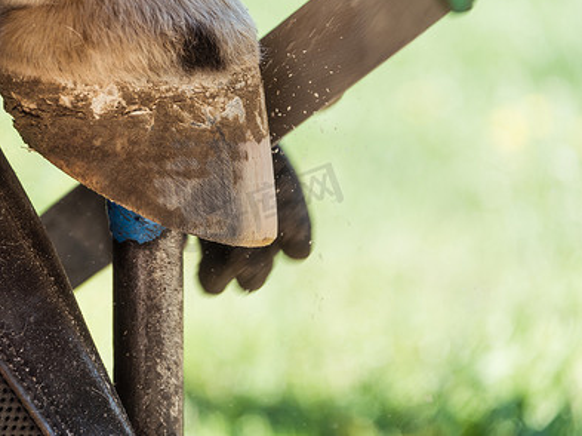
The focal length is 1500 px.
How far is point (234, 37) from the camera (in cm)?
65.5
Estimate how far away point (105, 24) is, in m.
0.634
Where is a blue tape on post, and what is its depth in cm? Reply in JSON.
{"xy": [131, 226], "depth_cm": 70.5}
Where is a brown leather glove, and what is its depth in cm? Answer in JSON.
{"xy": [261, 257], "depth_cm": 85.3}
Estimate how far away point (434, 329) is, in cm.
103.2
